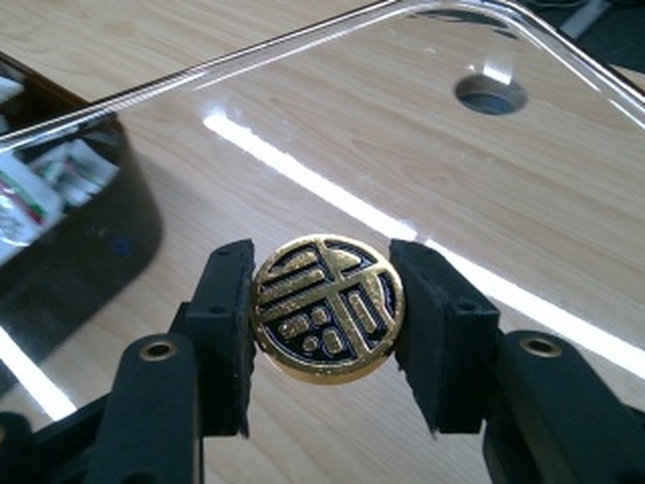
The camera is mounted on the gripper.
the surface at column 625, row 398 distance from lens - 199 mm
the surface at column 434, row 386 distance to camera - 78 mm
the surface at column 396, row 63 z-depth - 352 mm
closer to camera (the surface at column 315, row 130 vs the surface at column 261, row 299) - the surface at column 261, row 299
